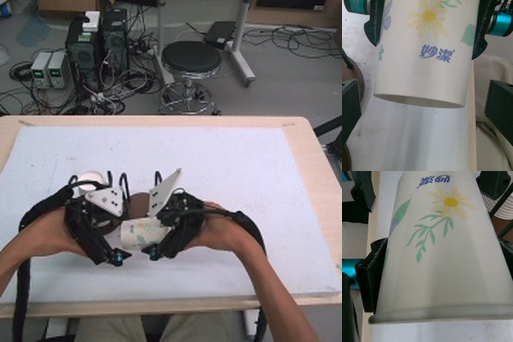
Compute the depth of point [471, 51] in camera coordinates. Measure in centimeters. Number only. 8.6
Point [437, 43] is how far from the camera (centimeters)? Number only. 7.1
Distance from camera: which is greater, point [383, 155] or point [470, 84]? point [470, 84]
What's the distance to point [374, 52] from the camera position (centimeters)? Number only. 22.6
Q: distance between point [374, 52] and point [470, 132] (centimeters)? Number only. 17.8
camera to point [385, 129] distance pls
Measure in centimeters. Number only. 19.5
